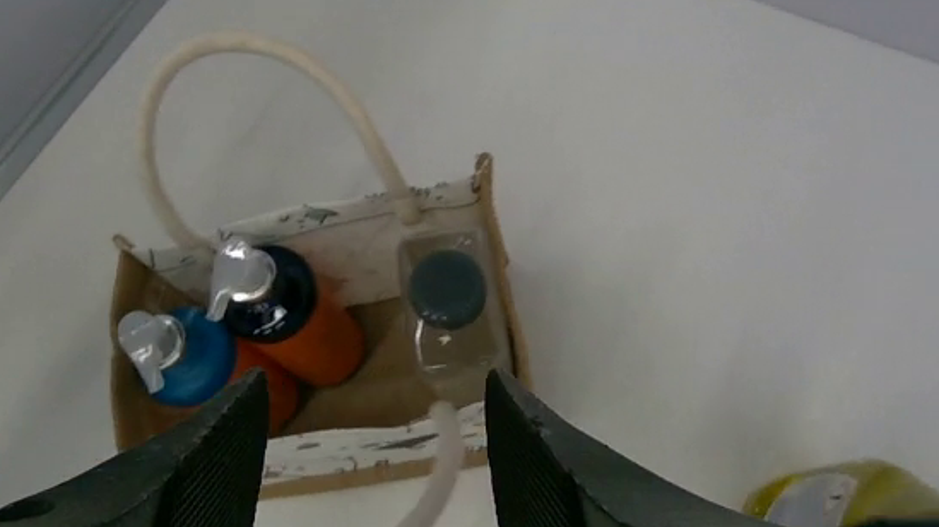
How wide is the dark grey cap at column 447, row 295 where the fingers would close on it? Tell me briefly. The real-world width of the dark grey cap at column 447, row 295 is close to 35mm.
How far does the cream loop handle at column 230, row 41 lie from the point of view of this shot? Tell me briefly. The camera is separated from the cream loop handle at column 230, row 41 by 299mm.
